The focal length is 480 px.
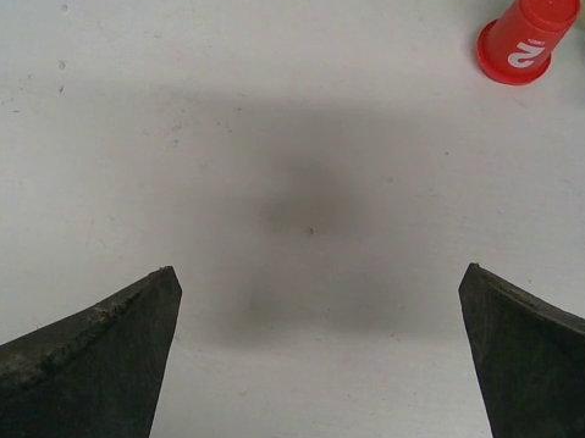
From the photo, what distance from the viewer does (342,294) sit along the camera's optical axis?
0.22 metres

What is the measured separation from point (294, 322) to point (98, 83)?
0.16 meters

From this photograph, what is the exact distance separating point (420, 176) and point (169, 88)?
133mm

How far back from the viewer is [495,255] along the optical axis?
217mm

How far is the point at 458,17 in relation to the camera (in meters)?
0.25

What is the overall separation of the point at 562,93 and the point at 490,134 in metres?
0.04

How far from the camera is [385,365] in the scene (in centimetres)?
20.8

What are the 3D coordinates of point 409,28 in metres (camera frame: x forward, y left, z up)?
(0.246, -0.061, 0.099)

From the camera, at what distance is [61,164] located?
0.24 metres

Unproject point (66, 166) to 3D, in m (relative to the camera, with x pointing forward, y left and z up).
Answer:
(0.236, 0.112, 0.026)

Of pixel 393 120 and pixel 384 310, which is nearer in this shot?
pixel 384 310

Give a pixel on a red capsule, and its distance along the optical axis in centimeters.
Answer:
(529, 32), 20.4 centimeters

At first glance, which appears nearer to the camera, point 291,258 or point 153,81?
point 291,258

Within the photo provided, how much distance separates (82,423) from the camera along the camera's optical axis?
8.4cm

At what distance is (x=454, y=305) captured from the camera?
0.21m

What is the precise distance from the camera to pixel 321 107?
23.8 cm

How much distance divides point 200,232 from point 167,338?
0.10 m

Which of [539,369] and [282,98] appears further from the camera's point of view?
[282,98]
